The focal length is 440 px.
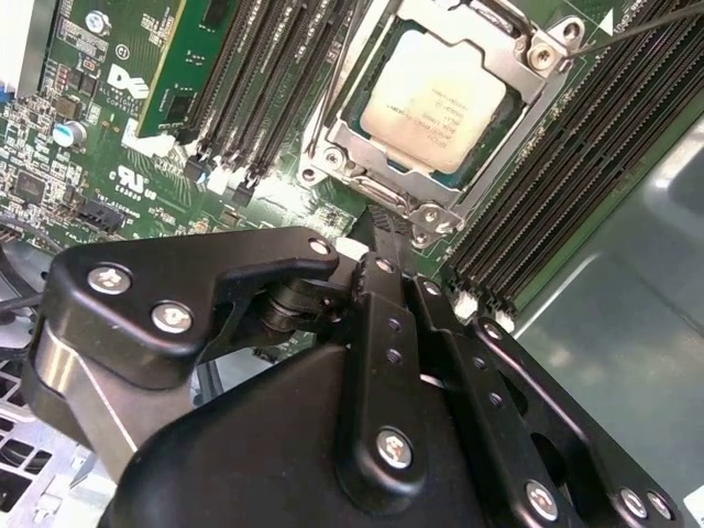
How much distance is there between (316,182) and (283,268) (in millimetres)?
88

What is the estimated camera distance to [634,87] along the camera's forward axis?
0.160m

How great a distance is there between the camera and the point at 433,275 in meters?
0.201

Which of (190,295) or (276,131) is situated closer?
(190,295)

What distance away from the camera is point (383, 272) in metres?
0.127

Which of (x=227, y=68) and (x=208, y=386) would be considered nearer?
(x=227, y=68)

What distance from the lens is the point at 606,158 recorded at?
17.2 centimetres

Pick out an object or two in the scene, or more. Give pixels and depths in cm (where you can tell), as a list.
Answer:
- cpu cover [341,143]: 16.8 cm
- thin wire locking lever [649,24]

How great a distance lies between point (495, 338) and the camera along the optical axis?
118mm

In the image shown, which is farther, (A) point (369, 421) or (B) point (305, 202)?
(B) point (305, 202)

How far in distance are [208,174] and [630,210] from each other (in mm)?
170

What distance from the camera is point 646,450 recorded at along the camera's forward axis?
0.420 ft

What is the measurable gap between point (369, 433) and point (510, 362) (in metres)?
0.061

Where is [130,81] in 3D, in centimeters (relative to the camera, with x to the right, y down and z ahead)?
(-8.4, -6.9, 16.6)

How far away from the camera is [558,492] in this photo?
69 mm

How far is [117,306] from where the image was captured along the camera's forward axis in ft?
0.213

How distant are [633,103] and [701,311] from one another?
0.081 metres

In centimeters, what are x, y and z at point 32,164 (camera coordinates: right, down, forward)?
(-13.4, -4.1, 18.2)
